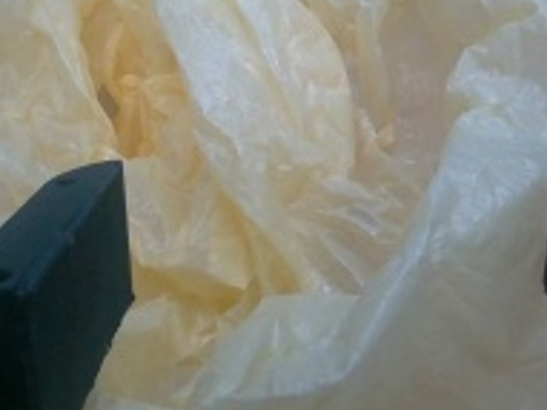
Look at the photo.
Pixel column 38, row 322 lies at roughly 2.6 inches from the camera.
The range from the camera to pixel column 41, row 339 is 2.6 inches.
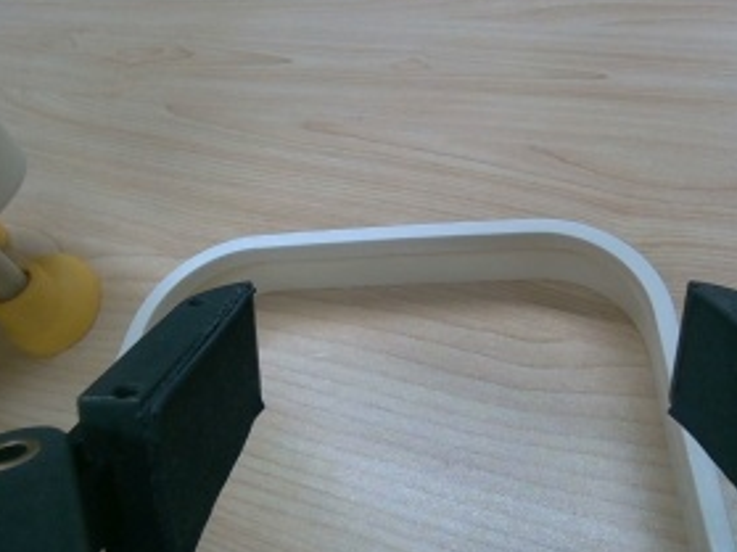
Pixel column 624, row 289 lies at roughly 7.2 inches from the camera.
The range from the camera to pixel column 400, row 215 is 9.7 inches.
